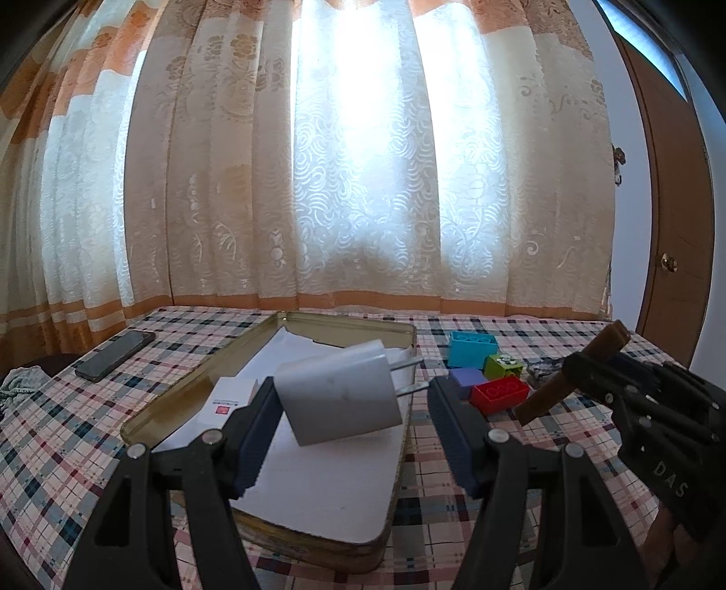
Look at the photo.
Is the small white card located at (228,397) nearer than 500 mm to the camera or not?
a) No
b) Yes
b
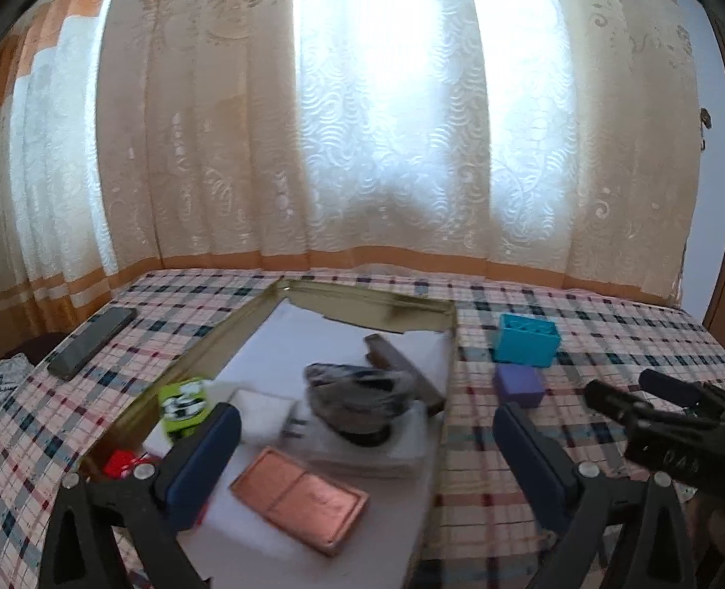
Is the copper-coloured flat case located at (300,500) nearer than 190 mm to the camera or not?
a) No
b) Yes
b
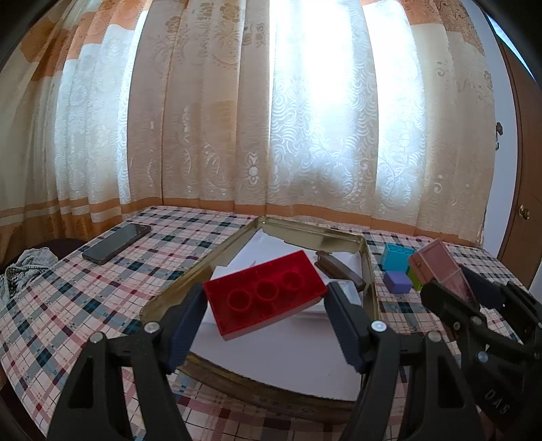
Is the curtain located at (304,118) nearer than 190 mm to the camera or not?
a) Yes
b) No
b
